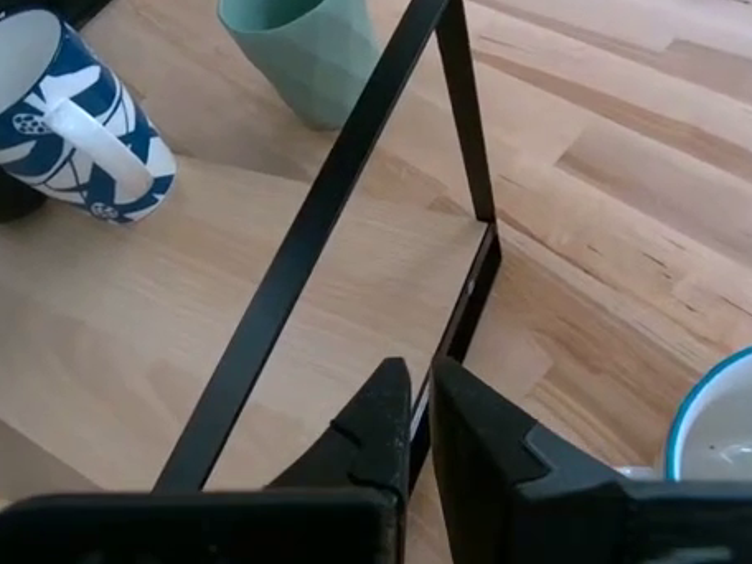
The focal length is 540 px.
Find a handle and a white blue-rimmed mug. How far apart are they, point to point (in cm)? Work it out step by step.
Handle: at (71, 122), depth ≈ 26.9 cm
White blue-rimmed mug: at (35, 106), depth ≈ 25.5 cm
Offset in the image plane ≈ 1.0 cm
Depth offset = 26.9 - 25.5 = 1.4 cm
Straight-line distance = √(offset in the image plane² + depth offset²) = √(1.0² + 1.4²) = 1.7 cm
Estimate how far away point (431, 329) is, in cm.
25.3
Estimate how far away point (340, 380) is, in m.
0.257
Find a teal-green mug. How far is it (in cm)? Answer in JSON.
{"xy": [302, 30], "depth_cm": 30.3}
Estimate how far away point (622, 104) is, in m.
0.323
